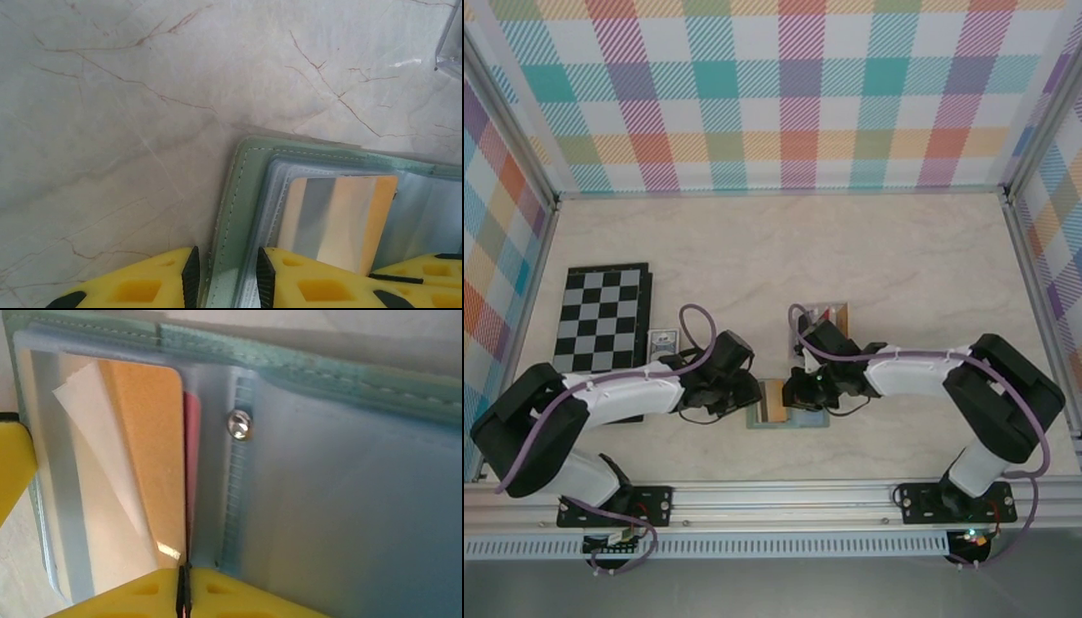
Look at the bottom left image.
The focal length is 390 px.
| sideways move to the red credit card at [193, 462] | right: 0.2 cm |
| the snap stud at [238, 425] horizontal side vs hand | right |
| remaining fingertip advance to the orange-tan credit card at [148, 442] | 1.0 cm |
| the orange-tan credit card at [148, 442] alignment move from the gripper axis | left: 0.8 cm, up: 3.4 cm |
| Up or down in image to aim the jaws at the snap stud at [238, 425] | up |
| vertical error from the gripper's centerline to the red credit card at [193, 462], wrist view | up: 3.2 cm |
